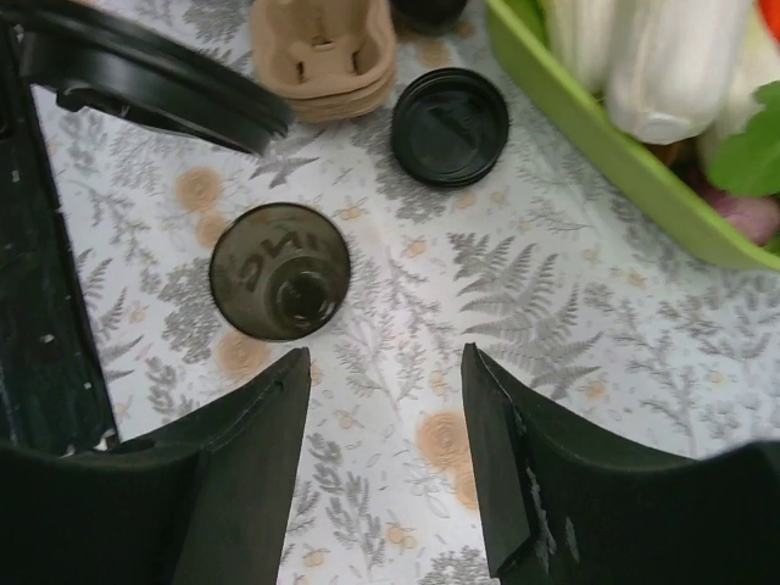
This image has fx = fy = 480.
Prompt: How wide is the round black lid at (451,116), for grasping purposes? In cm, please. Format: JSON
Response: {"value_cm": 9.0}

